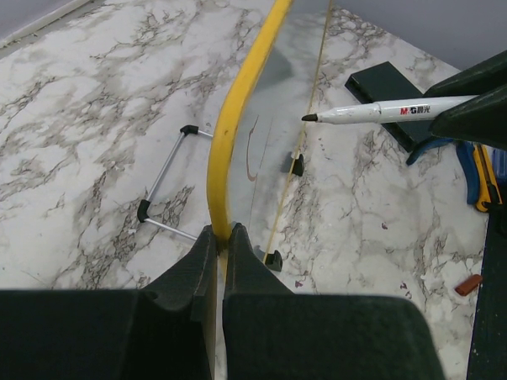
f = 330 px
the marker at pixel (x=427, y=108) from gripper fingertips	11.1 cm
